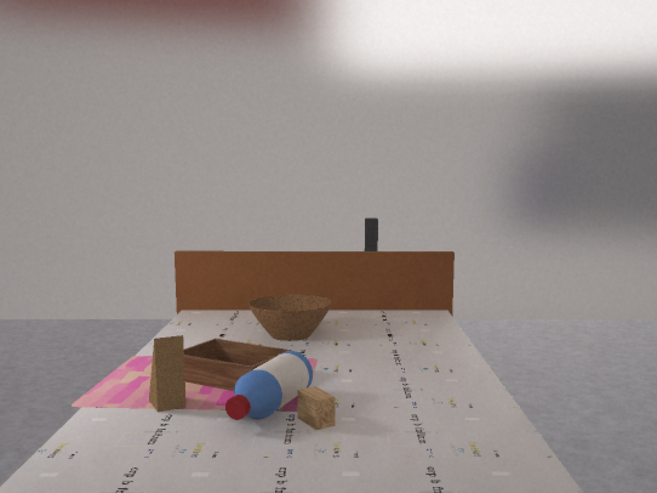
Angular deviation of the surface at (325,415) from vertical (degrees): 0
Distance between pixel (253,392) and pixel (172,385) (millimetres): 138
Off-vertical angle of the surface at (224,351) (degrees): 0
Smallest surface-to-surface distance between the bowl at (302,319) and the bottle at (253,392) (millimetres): 254
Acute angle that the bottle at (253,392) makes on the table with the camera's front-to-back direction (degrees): 23
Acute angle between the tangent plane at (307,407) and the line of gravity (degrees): 0
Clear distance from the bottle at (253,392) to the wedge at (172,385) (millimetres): 81
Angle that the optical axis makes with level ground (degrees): 7
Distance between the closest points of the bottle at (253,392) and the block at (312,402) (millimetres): 19
